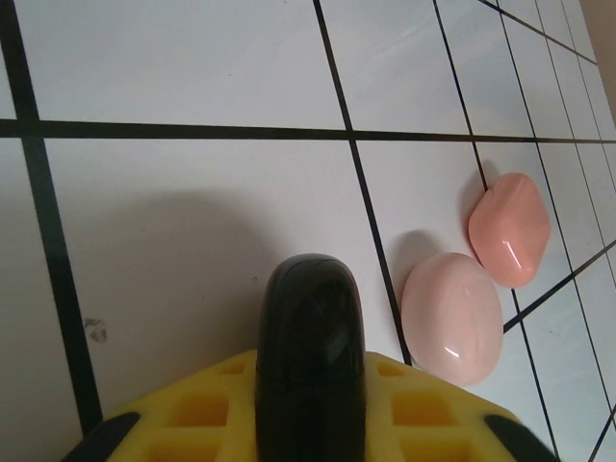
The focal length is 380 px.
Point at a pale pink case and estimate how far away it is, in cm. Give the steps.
Location: (510, 220)
Edges: (490, 187), (534, 275)
Size in the image = sqrt((534 - 490)^2 + (275 - 187)^2) = 98 px
Real size ≈ 4.7 cm
Depth = focal length * real size / size in the image = 380 * 4.7 / 98 = 18.2 cm
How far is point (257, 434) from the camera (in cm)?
6.4
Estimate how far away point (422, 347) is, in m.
0.13
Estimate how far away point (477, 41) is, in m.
0.24
